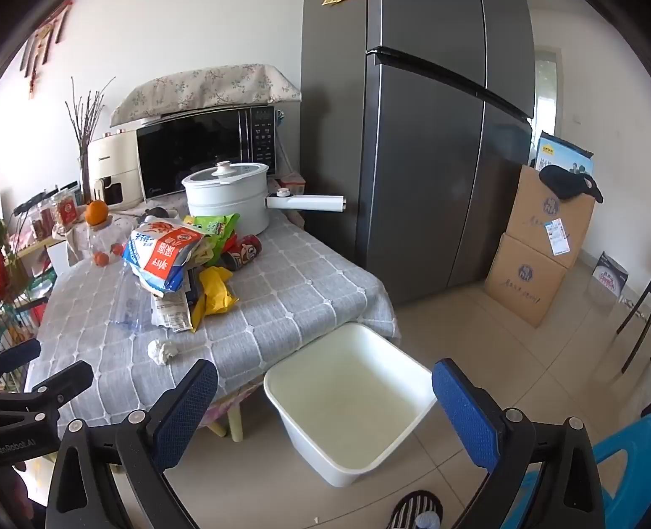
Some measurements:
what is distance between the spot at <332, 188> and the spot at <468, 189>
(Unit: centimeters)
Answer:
Just about 46.7 cm.
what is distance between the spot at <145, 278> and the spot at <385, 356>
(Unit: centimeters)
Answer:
Just about 44.6 cm.
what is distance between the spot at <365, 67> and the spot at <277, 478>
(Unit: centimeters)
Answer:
Just about 99.7 cm.
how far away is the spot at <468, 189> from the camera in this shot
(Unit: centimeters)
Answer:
I'd say 75.7 cm.
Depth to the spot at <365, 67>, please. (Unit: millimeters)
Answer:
It's 521 mm away.
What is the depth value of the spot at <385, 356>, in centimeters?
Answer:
I'd estimate 44.4 cm.
